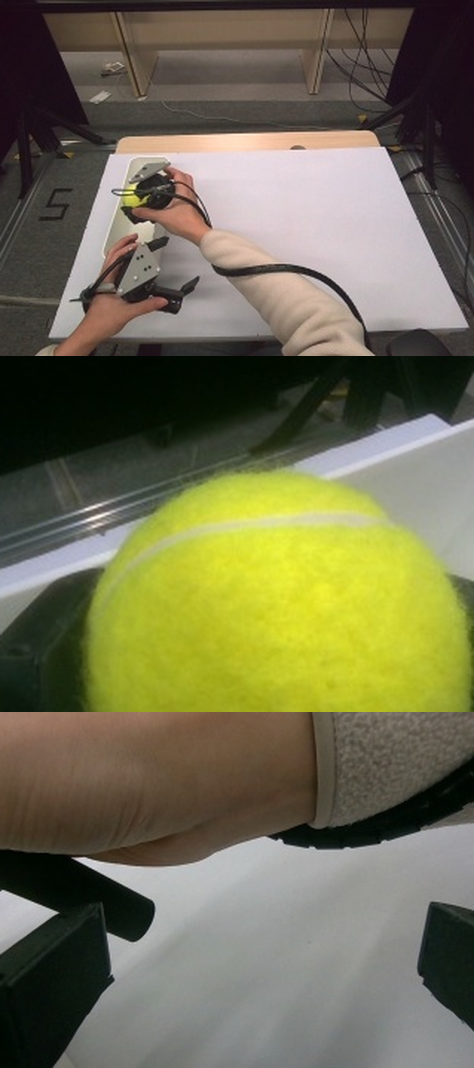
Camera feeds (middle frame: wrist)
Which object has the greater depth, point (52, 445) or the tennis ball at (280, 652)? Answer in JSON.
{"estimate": "point (52, 445)"}
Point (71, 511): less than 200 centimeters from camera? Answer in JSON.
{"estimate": true}
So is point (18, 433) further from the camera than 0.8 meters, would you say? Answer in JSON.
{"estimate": true}
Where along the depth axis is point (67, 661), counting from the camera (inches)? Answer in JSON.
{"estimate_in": 2.8}
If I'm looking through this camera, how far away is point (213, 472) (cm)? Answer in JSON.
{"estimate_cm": 135.4}
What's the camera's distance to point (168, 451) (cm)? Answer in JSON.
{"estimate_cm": 141.1}
